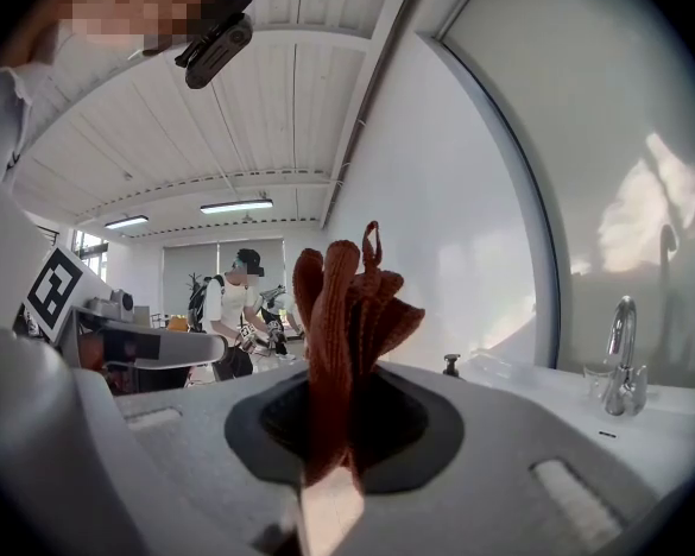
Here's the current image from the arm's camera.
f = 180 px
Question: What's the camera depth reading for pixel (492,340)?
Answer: 53 cm

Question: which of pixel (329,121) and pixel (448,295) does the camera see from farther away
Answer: pixel (329,121)

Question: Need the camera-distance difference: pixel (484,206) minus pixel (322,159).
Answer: -172 cm

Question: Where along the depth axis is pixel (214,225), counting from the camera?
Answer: 363 cm

